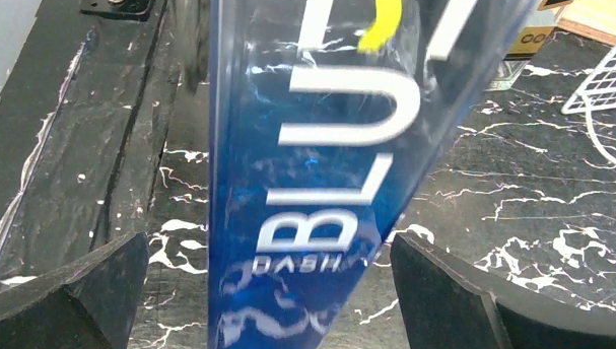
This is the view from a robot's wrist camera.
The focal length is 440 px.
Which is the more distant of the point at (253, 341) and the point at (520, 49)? point at (520, 49)
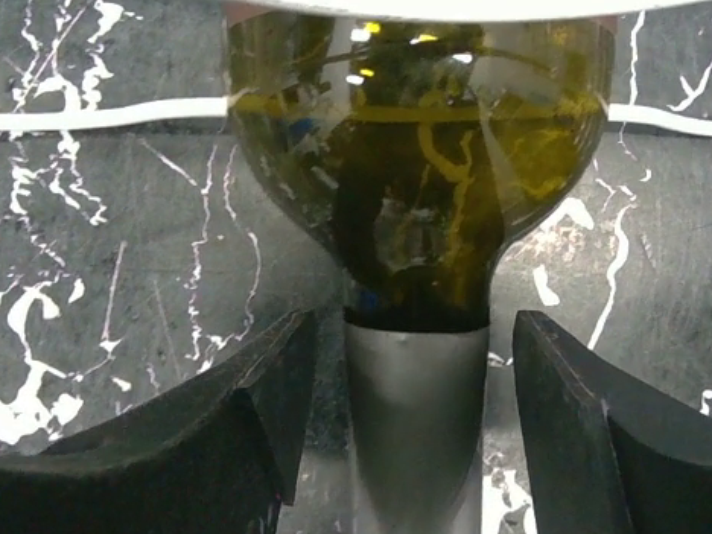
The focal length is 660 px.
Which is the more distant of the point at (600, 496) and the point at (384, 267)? point at (384, 267)
